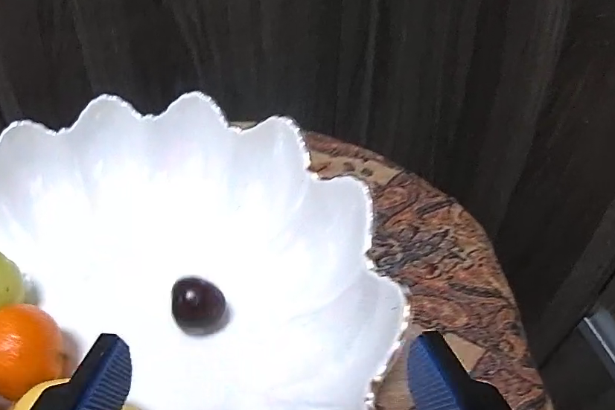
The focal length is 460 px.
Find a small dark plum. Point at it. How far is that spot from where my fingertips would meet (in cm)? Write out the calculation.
Where the fingertips would meet: at (272, 343), depth ≈ 12.9 cm
Small dark plum: at (196, 302), depth ≈ 21.4 cm
Ahead = object depth - fingertip depth = 21.4 - 12.9 = 8.5 cm
Right of the fingertips ≈ -3.5 cm
Down from the fingertips ≈ 0.4 cm
Straight-line distance = √(ahead² + right² + down²) = √(8.5² + (-3.5)² + 0.4²) = 9.2 cm
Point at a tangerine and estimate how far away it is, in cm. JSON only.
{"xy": [23, 346], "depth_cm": 17.2}
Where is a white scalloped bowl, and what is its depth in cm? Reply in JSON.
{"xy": [110, 208], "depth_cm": 27.7}
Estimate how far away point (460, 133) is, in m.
0.405
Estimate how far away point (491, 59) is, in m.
0.333
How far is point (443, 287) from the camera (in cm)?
24.8
